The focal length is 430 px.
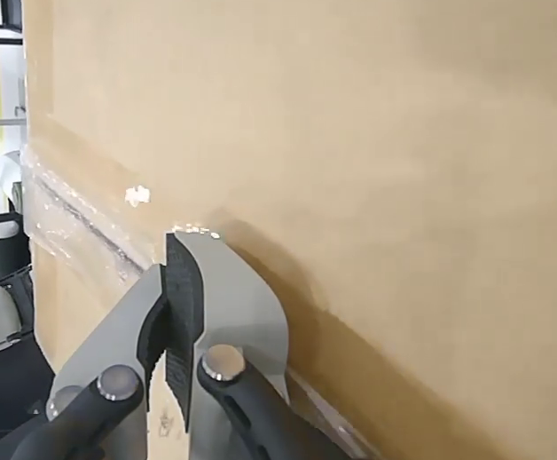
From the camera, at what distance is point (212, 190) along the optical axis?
138mm

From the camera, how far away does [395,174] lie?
0.100 metres

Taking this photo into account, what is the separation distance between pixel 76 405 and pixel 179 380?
0.035m

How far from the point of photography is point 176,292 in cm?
10.4

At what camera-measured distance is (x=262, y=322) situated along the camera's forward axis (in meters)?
0.096

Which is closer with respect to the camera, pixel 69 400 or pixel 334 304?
pixel 69 400

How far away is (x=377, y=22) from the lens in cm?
9.7

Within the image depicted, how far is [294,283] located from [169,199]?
0.191ft

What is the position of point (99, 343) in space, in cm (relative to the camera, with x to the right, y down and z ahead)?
(-4.0, 2.6, 9.1)

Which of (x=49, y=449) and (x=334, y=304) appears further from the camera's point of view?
(x=334, y=304)

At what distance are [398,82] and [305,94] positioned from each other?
24 millimetres

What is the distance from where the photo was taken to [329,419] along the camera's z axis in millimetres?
119

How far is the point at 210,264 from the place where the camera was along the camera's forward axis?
0.331 feet

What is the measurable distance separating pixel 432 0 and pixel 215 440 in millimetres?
96

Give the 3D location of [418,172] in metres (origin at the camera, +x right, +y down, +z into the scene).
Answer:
(0.029, -0.011, 0.097)

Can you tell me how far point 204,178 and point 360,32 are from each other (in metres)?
0.064

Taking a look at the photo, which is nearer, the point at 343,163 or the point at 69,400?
the point at 69,400

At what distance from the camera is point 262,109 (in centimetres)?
12.0

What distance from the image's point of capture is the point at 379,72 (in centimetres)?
9.9

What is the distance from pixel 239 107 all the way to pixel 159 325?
6.5cm

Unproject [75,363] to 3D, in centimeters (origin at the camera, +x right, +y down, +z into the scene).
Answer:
(-4.4, 3.0, 8.6)
